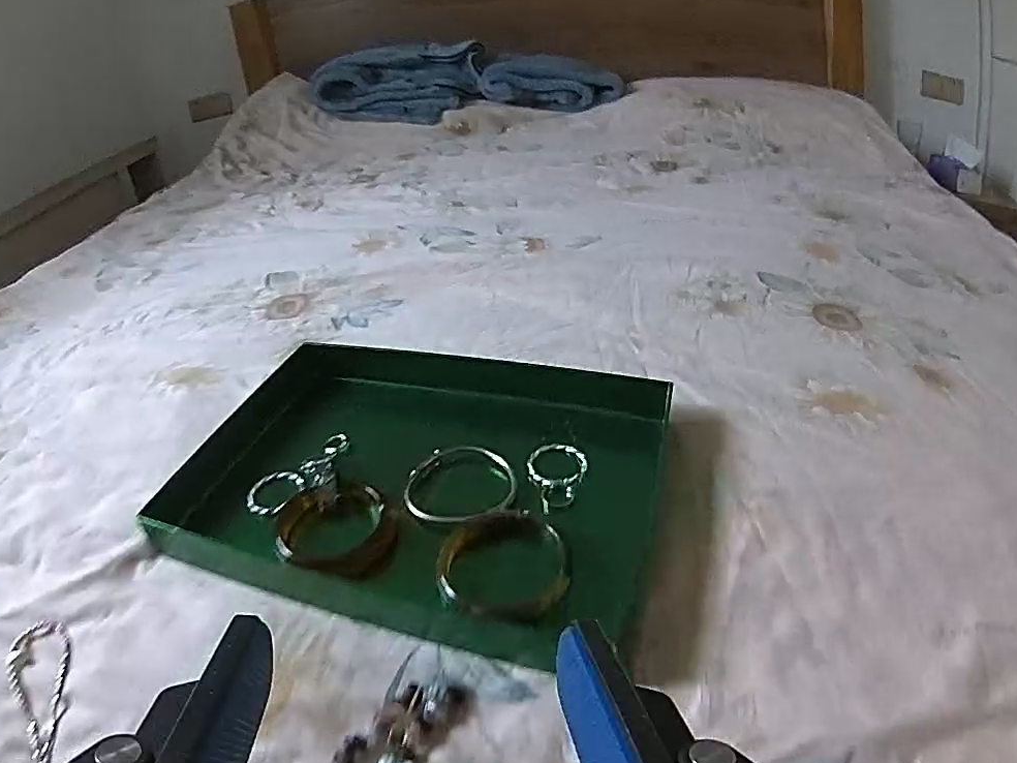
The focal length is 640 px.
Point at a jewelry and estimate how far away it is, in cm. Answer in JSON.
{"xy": [437, 461], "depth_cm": 42.7}
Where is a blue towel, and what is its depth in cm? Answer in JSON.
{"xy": [408, 83], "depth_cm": 132.8}
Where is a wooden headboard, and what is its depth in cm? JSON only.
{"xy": [638, 13], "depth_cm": 131.6}
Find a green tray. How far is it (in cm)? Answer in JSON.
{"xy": [397, 405], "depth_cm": 49.1}
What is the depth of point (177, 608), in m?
0.360
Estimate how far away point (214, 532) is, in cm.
40.8
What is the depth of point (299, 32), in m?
1.586
